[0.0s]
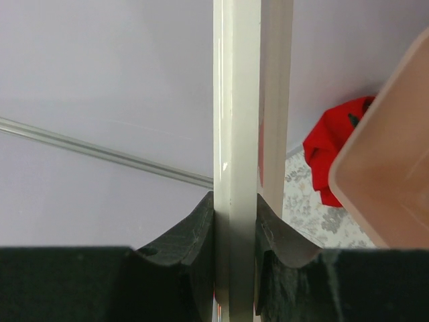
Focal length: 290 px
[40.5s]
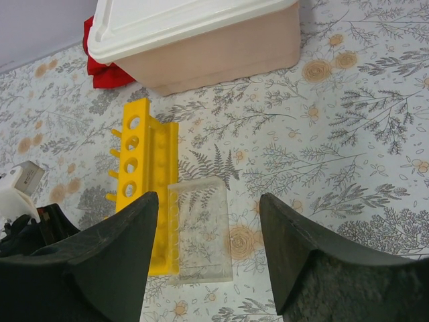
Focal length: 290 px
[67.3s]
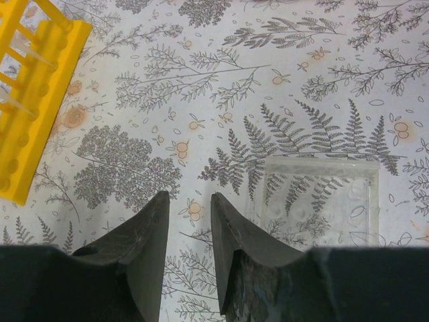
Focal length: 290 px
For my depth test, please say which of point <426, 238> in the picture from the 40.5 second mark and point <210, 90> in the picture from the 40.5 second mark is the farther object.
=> Point <210, 90> in the picture from the 40.5 second mark
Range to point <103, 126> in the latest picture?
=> 12.1 inches
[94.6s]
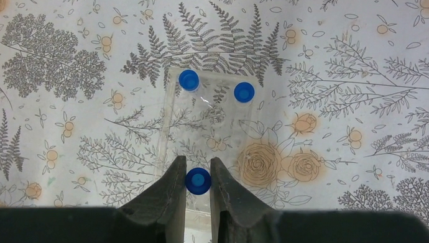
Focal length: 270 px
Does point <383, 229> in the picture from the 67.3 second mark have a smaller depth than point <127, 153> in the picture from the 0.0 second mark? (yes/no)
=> Yes
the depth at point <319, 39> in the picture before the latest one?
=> 10.9 inches
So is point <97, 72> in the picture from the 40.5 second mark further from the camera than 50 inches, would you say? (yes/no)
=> No
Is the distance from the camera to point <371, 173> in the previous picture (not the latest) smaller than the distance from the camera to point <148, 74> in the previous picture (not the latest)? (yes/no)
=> Yes
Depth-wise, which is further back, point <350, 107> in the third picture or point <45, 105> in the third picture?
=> Point <45, 105> in the third picture
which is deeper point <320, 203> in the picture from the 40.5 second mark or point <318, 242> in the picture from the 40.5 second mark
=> Point <320, 203> in the picture from the 40.5 second mark
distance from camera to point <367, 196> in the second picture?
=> 13.4 inches
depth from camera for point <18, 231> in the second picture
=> 13.4 inches
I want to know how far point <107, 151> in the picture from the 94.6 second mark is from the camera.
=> 10.5 inches
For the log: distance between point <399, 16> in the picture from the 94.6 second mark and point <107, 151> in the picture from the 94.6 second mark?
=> 11.7 inches
